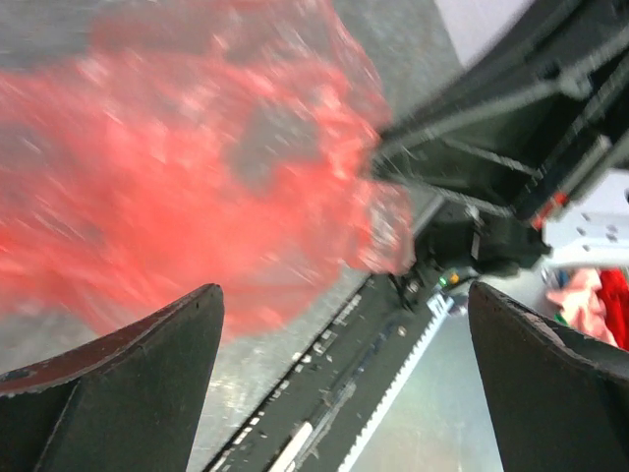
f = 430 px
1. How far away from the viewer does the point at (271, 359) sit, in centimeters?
39.4 centimeters
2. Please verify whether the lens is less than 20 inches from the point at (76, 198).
yes
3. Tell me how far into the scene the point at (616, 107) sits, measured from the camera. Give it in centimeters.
16.5 centimeters
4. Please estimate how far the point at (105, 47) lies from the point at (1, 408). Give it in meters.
0.337 meters
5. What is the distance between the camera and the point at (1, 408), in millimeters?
57 millimeters
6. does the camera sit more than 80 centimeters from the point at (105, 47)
no
